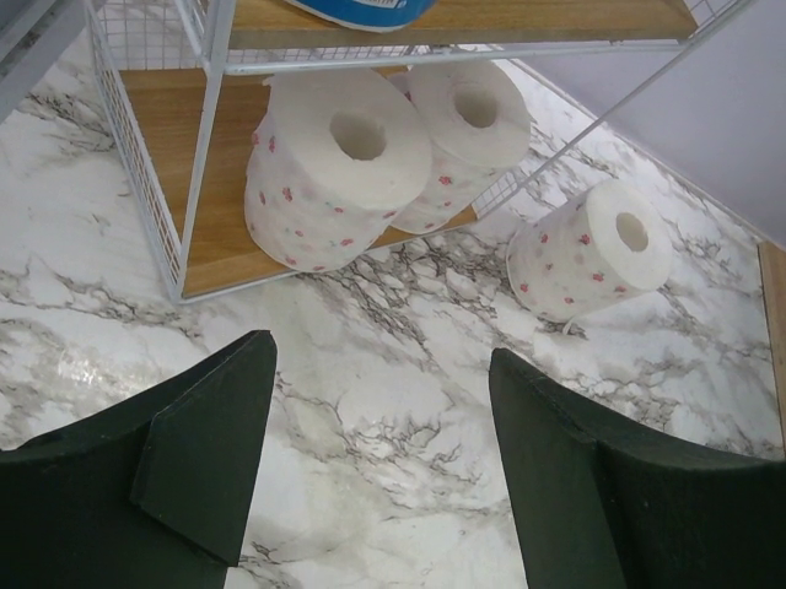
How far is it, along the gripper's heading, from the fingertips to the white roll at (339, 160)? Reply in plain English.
The white roll at (339, 160) is 6.9 inches ahead.
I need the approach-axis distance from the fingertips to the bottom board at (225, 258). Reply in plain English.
Close to 7.0 inches.
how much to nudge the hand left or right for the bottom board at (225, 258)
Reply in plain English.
About 4.8 inches to the left.
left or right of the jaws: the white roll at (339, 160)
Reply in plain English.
Left, judging by the image.
